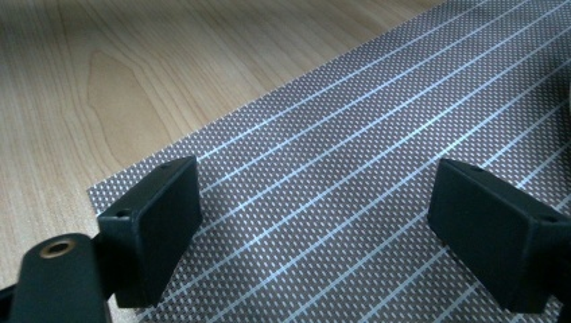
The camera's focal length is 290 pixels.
The distance between the lens and the striped placemat seen at (350, 155) is 0.112 m.
Straight-line distance, the spot at pixel (287, 150) to the striped placemat seen at (350, 155): 0.024 m.
distance from the spot at pixel (410, 222) to the spot at pixel (133, 174) is roughly 0.102 m
Looking through the camera, the spot at pixel (410, 222) is about 0.099 m away.
In camera coordinates, the spot at pixel (116, 141) has a depth of 0.119 m.
The z-distance from the camera to the spot at pixel (133, 174) is 0.111 m.
Along the camera's viewing axis, the spot at pixel (432, 261) is 0.093 m out.
Straight-line distance, the spot at pixel (412, 275) to the spot at pixel (333, 164): 0.045 m.
